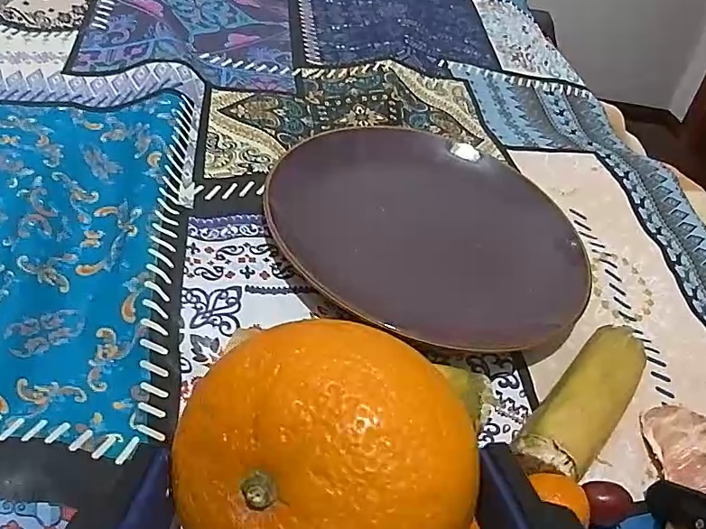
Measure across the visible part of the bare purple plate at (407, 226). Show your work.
True size ≈ 19.1 cm
Edges: (271, 173), (586, 302)
Size in pixels = sqrt((586 - 271)^2 + (302 - 173)^2) = 340 px
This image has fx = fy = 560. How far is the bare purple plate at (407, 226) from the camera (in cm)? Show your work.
Distance from the camera = focal length * true size / size in pixels = 560 * 19.1 / 340 = 31.5 cm
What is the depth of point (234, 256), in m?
0.278
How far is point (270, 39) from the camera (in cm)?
47.0
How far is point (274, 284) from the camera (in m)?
0.272
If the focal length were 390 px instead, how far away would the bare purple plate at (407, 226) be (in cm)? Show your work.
Distance from the camera = focal length * true size / size in pixels = 390 * 19.1 / 340 = 21.9 cm
